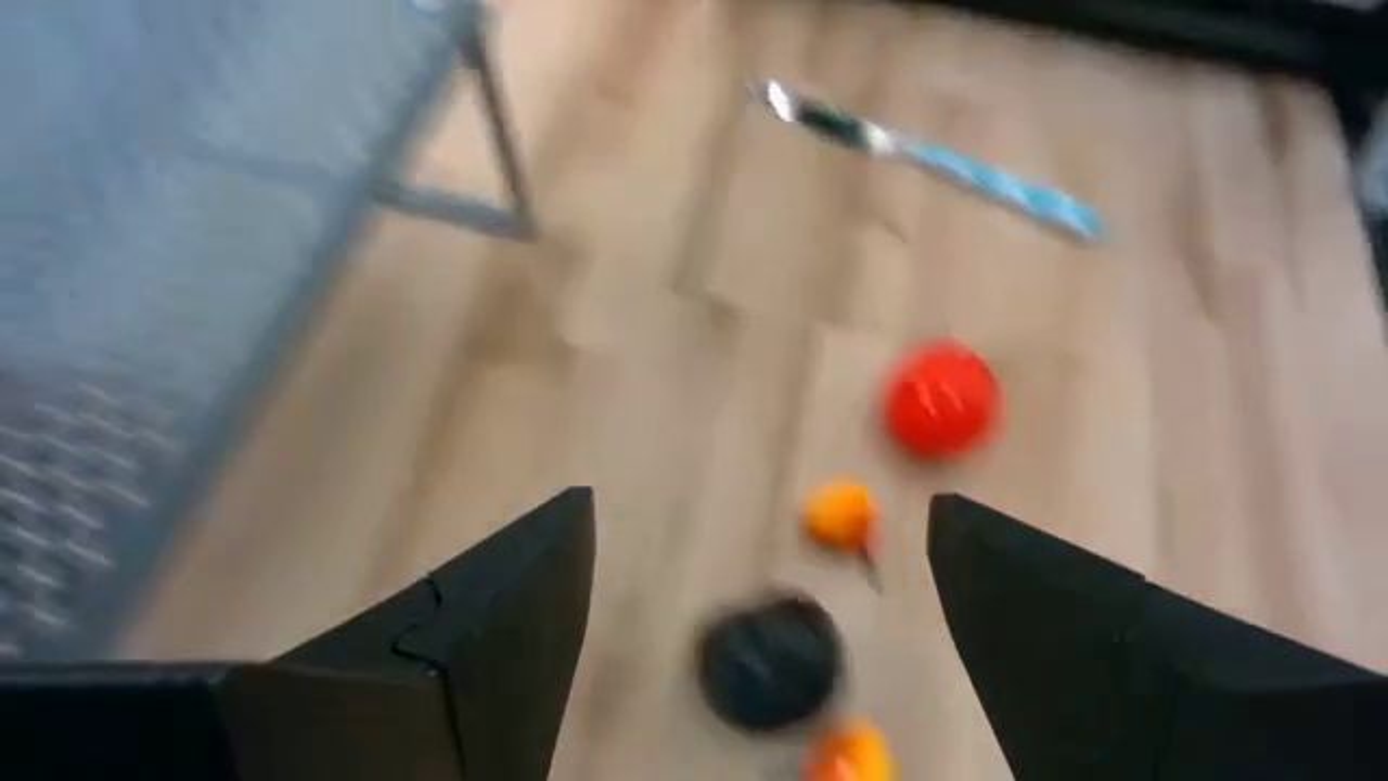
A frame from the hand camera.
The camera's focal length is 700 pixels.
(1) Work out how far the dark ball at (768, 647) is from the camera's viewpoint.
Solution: Approx. 25.1 cm.
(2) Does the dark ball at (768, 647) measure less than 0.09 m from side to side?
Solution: Yes.
